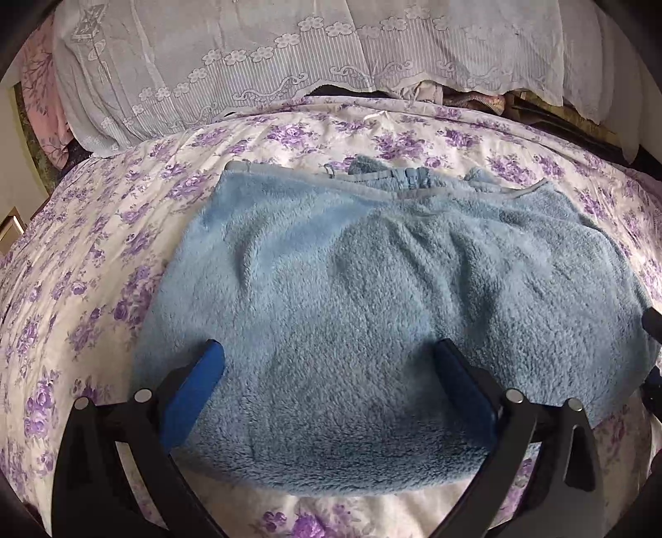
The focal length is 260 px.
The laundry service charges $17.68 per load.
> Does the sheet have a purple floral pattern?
Yes, the sheet has purple flowers on it.
> Please tell me the depth of the point at (466, 253) as seen from the camera. Answer in mm. Format: JSON
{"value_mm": 128}
> I want to know how far the fluffy light blue garment near (372, 290) is from the point at (466, 253). Answer in mm. Format: JSON
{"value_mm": 58}
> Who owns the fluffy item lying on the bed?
I can't tell who owns it from the photo.
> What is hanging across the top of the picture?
A pale cloth with flower trim
> Which is nearer to the camera, would you say: the fluffy light blue garment near (372, 290) or the point at (199, 77)? Format: JSON
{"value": "fluffy light blue garment near (372, 290)"}
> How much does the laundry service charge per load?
The laundry service charges $17.68 per load.
